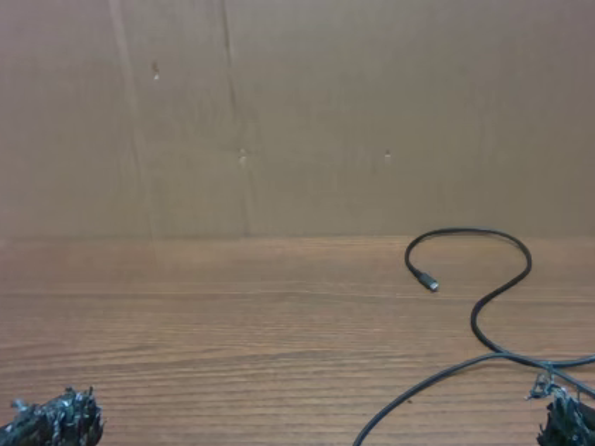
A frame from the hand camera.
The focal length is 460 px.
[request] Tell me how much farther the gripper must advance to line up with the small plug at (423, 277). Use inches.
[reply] 15.1 inches.
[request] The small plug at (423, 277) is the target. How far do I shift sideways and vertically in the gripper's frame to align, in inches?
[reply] Right 4.3 inches and down 6.6 inches.
